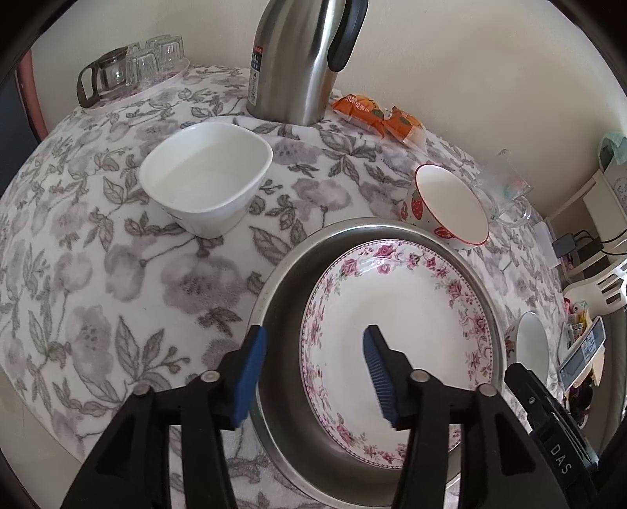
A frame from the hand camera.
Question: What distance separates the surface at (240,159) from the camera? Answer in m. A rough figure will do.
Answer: 0.22 meters.

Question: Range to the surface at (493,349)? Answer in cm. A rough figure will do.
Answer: 18 centimeters.

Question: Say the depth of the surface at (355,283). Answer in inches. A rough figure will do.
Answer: 7 inches.

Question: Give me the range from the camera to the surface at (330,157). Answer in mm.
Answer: 283 millimeters.

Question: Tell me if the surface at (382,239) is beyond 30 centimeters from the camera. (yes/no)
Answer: No.

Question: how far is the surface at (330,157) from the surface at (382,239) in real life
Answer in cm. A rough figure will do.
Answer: 16 centimeters.

